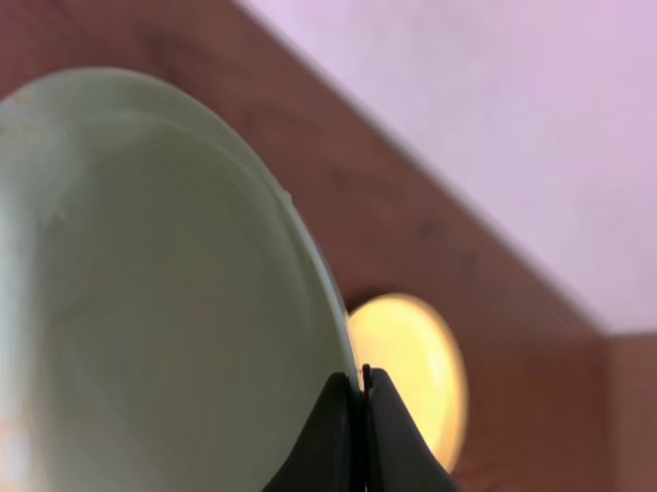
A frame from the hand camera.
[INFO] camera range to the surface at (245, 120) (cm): 40
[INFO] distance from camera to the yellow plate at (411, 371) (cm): 44
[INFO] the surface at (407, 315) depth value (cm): 46
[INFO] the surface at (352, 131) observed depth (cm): 48
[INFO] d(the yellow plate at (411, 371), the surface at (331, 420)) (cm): 39
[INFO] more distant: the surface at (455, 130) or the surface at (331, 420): surface at (455, 130)
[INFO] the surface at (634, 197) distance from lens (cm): 49
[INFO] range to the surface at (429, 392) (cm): 45
